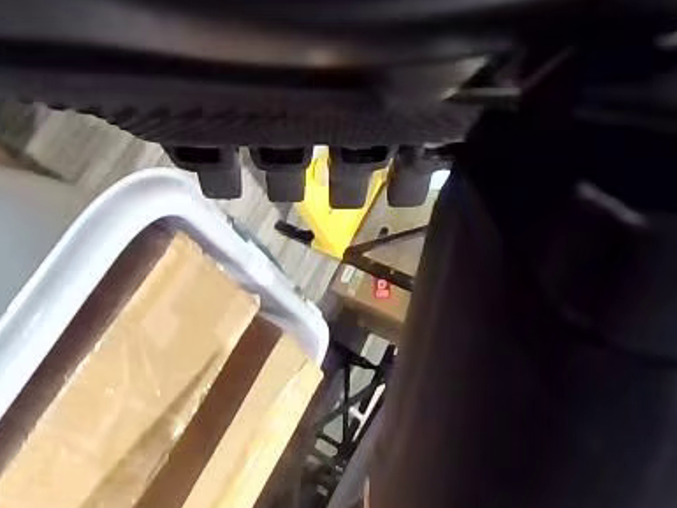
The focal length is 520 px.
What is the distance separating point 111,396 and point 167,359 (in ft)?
0.14

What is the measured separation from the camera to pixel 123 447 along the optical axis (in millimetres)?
354

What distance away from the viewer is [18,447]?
28.1 cm

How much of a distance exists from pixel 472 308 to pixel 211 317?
33.3 cm

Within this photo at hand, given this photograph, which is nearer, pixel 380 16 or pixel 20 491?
pixel 380 16

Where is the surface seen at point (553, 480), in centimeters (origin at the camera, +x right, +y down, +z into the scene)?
(2.0, 2.1, 5.1)

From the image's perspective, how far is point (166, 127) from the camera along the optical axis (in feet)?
0.24

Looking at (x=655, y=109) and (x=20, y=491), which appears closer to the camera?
(x=655, y=109)

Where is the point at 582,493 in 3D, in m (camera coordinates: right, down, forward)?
(0.022, 0.022, 0.051)

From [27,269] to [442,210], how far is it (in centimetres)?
27.5

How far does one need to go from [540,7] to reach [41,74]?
0.172 feet

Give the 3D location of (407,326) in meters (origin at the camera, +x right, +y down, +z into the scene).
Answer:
(0.008, 0.009, 0.067)

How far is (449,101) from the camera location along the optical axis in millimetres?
62

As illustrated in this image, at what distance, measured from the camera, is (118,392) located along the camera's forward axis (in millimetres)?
325

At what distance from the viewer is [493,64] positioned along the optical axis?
0.184 feet

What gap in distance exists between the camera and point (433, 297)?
2.45 inches

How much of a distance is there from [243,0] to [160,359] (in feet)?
1.08

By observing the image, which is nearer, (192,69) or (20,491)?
(192,69)

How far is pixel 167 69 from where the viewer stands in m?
0.06

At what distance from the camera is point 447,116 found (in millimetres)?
67

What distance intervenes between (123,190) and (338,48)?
268 millimetres
